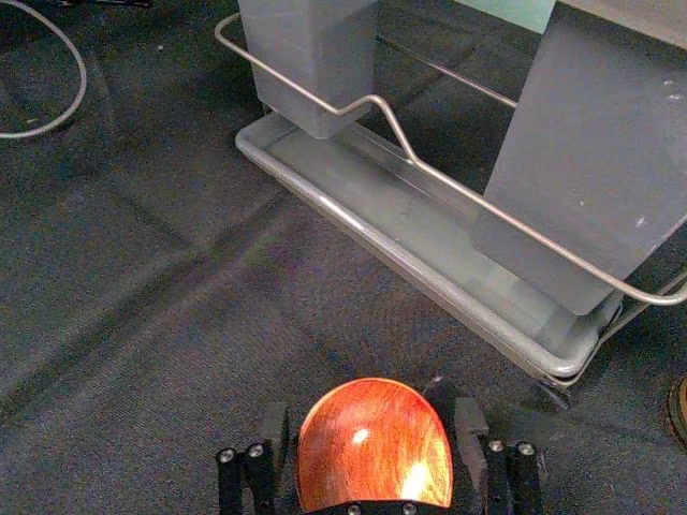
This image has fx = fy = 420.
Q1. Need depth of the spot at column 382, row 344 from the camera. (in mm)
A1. 211

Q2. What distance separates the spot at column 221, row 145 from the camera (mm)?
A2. 292

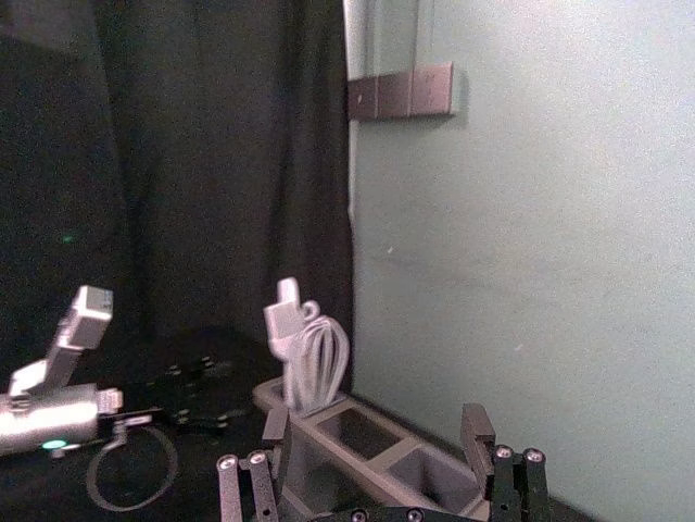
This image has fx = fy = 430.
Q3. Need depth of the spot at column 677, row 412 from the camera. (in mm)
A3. 659

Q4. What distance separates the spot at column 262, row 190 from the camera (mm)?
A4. 943

